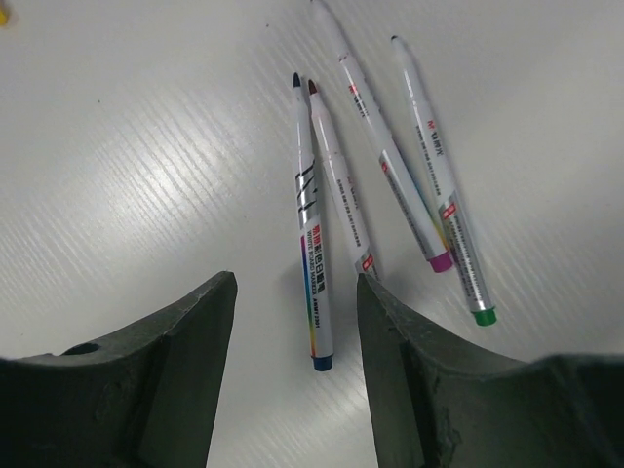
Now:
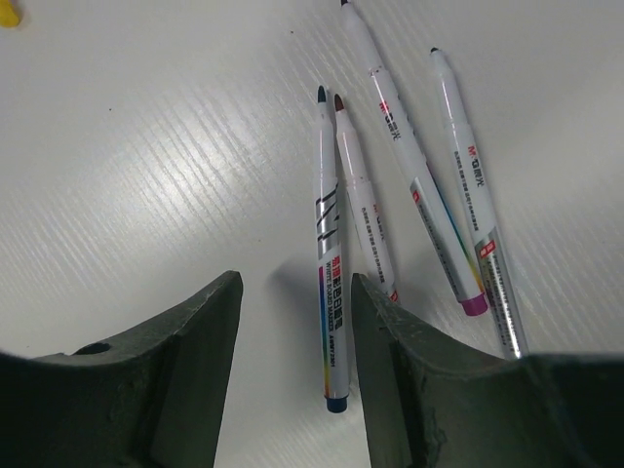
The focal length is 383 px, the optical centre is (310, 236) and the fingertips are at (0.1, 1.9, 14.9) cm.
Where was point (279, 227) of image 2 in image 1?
[263, 203]
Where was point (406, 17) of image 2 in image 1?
[368, 10]
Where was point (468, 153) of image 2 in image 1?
[428, 127]
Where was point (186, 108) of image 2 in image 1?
[172, 98]
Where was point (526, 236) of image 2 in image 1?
[482, 198]
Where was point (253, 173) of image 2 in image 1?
[236, 154]
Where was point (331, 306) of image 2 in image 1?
[313, 271]
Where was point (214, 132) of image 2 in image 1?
[199, 118]
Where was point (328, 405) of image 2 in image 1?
[315, 364]
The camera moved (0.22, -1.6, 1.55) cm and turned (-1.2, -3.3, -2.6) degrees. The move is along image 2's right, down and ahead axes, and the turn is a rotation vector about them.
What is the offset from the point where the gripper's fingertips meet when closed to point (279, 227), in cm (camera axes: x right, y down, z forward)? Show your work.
Same point in image 1: (263, 203)
Lens distortion: small
Without the rotation = (263, 203) rotated by (1.2, 3.3, 2.6) degrees = (287, 194)
Disparity in y = 194 - 227 = -33 px
Pixels from centre = 194 - 236 = -42 px
Depth = (focal length * move down - pixels from centre * move ahead) / disparity = (383 * (-1.6) - (-42) * 1.55) / (-33) = (-612.8 - (-65.1)) / (-33) = -547.7 / (-33) = 16.6 cm
Right of the camera = (x - centre x) * depth / focal length = (279 - 310) * 16.6 / 383 = -1.3 cm
Down from the camera = (y - centre y) * depth / focal length = (227 - 236) * 16.6 / 383 = -0.4 cm
Offset = (right, down, depth) - fingertips = (-1.3, -0.4, 16.6) - (0.1, 1.9, 14.9) = (-1.4, -2.3, 1.7) cm
Is that point where the fingertips would close? no
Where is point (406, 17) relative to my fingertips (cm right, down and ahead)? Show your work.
Same point in image 1: (368, 10)
Lens distortion: small
Without the rotation = (368, 10) rotated by (1.2, 3.3, 2.6) degrees = (402, 0)
Disparity in y = 0 - 17 = -17 px
Pixels from centre = 0 - 236 = -236 px
Depth = (focal length * move down - pixels from centre * move ahead) / disparity = (383 * (-1.6) - (-236) * 1.55) / (-17) = (-612.8 - (-365.8)) / (-17) = -247 / (-17) = 14.5 cm
Right of the camera = (x - centre x) * depth / focal length = (406 - 310) * 14.5 / 383 = 3.6 cm
Down from the camera = (y - centre y) * depth / focal length = (17 - 236) * 14.5 / 383 = -8.3 cm
Offset = (right, down, depth) - fingertips = (3.6, -8.3, 14.5) - (0.1, 1.9, 14.9) = (3.5, -10.2, -0.4) cm
Is that point where the fingertips would close? no
